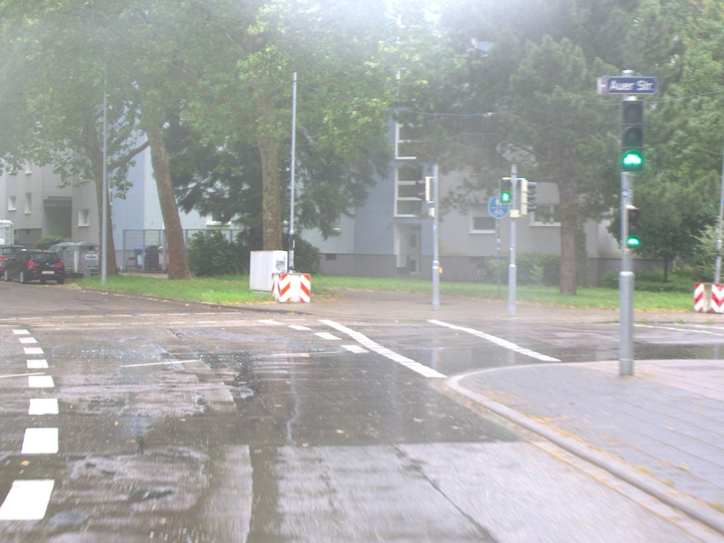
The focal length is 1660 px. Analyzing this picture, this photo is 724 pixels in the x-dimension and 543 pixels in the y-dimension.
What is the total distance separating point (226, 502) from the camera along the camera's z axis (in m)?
9.88

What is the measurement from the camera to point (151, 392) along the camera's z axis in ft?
54.7

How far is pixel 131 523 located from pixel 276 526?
798 mm

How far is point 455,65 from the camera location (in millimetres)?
46491

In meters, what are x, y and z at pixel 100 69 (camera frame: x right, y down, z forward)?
(-7.13, -5.47, 45.13)

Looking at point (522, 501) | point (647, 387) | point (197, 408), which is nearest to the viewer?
point (522, 501)

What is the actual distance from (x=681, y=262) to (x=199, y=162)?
2297 cm

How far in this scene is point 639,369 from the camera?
1901 cm

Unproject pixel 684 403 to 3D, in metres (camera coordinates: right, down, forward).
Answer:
(2.99, 1.22, 15.43)

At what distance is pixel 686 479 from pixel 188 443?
3.98 meters

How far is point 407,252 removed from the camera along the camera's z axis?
80.0m

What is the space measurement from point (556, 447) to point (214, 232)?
201 feet

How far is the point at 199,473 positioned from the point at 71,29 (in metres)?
35.3

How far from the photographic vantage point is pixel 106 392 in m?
17.0

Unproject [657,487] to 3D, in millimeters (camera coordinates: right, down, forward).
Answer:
(1877, 1362, 10538)

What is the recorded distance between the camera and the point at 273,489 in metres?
10.3

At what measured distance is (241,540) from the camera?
8.65 meters

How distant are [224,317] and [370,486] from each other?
25.0 meters

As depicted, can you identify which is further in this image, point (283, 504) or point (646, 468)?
point (646, 468)

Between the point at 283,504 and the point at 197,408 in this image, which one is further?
the point at 197,408

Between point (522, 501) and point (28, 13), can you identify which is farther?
point (28, 13)

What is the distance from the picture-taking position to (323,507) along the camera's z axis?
31.8 ft

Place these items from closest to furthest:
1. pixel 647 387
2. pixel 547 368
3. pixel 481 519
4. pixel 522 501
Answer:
pixel 481 519 → pixel 522 501 → pixel 647 387 → pixel 547 368
